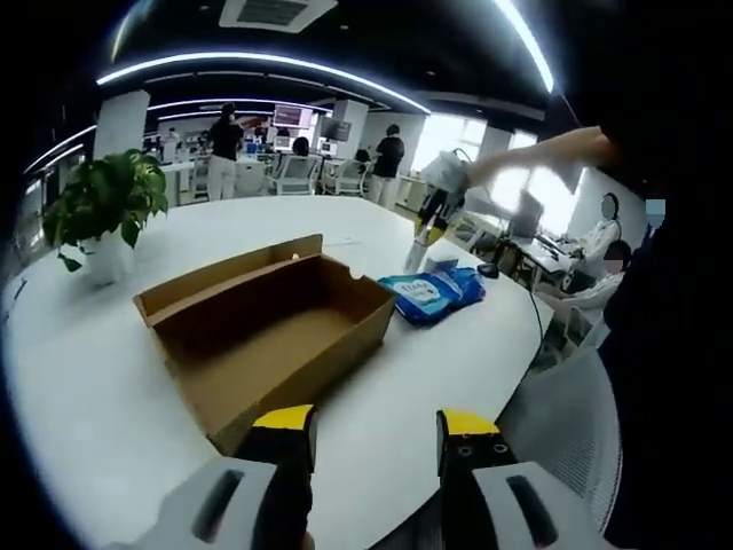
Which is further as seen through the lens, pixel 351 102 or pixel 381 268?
pixel 351 102

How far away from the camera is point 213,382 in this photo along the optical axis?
0.779 ft

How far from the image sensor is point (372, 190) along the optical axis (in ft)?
10.78

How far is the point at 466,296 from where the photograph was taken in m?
0.54

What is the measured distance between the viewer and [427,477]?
0.21 m

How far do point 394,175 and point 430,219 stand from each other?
125.37 inches

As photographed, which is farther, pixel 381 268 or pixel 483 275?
pixel 483 275

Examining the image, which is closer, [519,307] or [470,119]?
[519,307]

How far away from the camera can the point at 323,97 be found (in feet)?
14.08

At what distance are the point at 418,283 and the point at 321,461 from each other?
0.39 m

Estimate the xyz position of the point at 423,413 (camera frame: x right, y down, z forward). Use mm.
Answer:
(60, 151, 290)

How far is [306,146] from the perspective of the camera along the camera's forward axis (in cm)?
220.7

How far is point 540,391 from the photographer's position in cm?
30.7

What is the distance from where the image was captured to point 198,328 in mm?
239

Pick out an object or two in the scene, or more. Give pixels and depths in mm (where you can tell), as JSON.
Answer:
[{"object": "open cardboard shoe box", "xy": [269, 331], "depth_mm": 337}, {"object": "white table", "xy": [69, 377]}, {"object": "potted plant", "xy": [100, 209]}]

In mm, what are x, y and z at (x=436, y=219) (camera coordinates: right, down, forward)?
(123, -165, 475)

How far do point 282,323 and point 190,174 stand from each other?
10.086ft

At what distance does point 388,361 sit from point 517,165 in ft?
1.49
